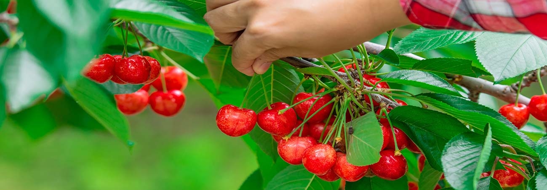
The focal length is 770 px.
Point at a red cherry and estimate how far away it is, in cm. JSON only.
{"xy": [236, 120], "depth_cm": 44.1}
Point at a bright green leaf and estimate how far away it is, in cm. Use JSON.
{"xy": [433, 40], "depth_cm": 45.4}
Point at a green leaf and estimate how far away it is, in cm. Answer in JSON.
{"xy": [480, 118], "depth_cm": 41.5}
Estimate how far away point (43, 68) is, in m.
0.310
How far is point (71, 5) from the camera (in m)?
0.306
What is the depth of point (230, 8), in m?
0.403
